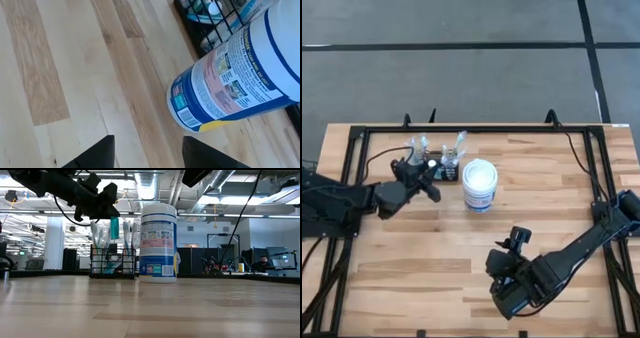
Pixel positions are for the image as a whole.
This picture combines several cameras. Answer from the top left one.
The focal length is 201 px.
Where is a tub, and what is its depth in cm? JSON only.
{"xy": [241, 68], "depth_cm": 21.2}
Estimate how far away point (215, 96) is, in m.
0.250
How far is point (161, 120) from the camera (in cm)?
32.5
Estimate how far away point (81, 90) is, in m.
0.285
